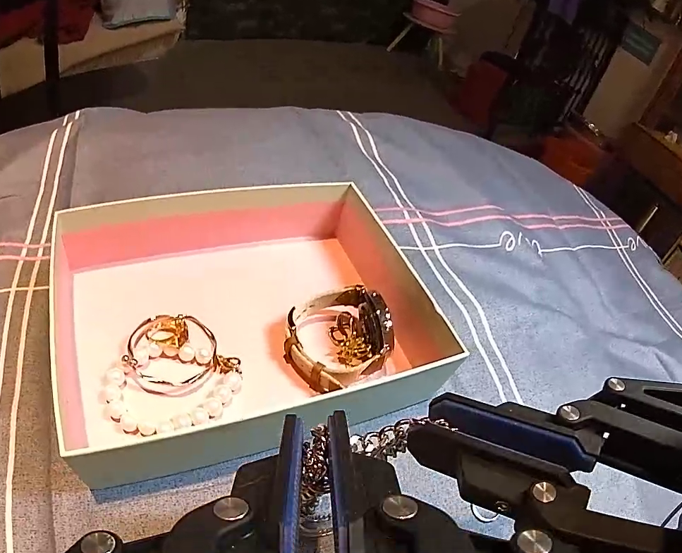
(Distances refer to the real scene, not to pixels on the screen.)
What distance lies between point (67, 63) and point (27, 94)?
185mm

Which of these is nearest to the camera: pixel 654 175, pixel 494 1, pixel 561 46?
pixel 654 175

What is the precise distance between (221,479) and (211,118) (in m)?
0.371

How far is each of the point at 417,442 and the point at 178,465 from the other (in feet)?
0.368

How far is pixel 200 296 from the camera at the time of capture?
260 millimetres

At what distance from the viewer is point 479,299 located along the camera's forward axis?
32.4 centimetres

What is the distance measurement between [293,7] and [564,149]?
171.3 cm

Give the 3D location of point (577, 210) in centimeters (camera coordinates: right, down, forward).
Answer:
(30.2, -9.0, 49.2)

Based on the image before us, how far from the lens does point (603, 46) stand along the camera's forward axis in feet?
6.493

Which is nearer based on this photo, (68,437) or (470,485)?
(470,485)

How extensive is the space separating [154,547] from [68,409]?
123 mm

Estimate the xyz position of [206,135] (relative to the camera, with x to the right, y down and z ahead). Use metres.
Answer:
(-0.131, -0.142, 0.400)

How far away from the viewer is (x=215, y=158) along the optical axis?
0.372 m

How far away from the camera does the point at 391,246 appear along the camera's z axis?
26.9cm

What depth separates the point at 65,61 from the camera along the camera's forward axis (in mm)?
989

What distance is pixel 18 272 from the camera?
24.3 centimetres

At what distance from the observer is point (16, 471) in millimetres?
158

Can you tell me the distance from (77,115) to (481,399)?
44.8 centimetres

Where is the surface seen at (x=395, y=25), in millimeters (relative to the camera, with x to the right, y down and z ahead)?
(396, -1763, 2644)

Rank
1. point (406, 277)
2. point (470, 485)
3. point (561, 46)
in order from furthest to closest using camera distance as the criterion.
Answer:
point (561, 46) > point (406, 277) > point (470, 485)

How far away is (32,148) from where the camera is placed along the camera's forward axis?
1.057 ft

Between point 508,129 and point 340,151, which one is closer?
point 340,151

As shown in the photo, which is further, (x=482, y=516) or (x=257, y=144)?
(x=257, y=144)
